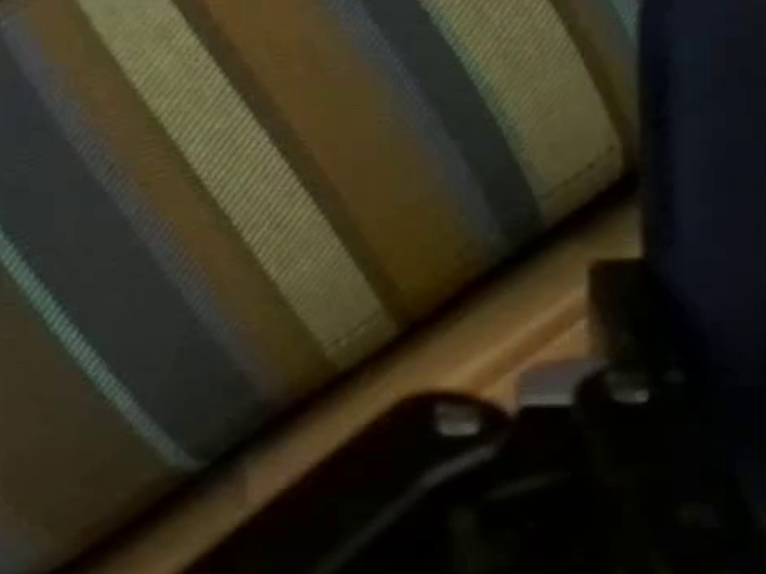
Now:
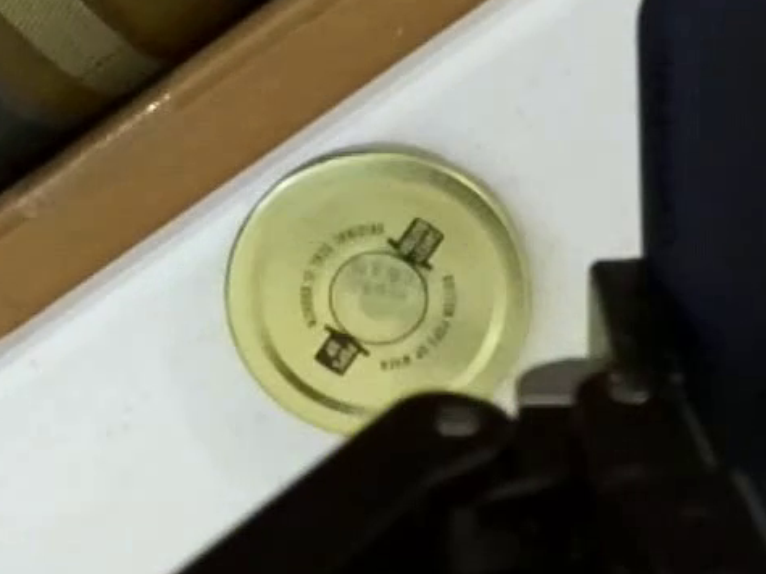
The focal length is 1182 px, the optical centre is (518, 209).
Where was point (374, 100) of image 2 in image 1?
out of view
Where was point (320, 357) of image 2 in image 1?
out of view
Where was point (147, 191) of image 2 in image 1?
out of view
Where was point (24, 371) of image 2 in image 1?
out of view
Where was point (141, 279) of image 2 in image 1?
out of view
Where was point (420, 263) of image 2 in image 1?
out of view
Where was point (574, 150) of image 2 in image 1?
out of view
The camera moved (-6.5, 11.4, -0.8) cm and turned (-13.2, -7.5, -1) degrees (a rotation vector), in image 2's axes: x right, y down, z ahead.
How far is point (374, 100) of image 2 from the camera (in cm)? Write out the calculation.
Same point in image 1: out of view, so can't triangulate
Estimated depth ≈ 26.6 cm
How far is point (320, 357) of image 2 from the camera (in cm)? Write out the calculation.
Same point in image 1: out of view, so can't triangulate
Estimated depth ≈ 26.4 cm
